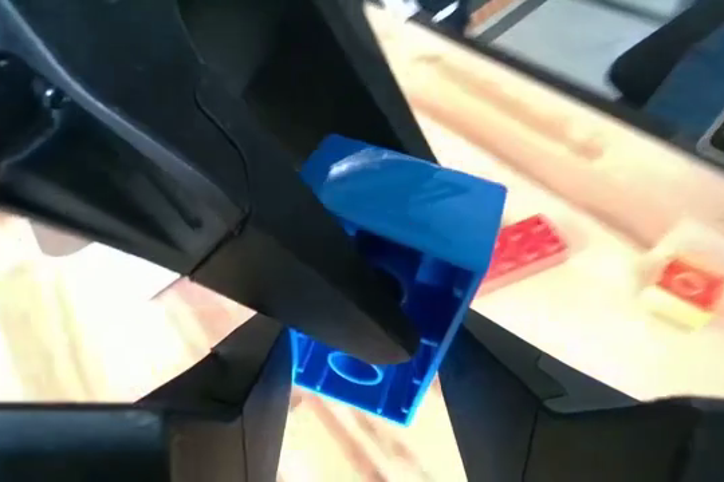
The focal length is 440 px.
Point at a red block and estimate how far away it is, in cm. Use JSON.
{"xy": [530, 252], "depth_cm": 28.3}
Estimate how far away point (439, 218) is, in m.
0.073
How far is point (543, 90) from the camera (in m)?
0.383
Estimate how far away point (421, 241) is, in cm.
7.0
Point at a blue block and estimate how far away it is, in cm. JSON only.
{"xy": [417, 209], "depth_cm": 7.4}
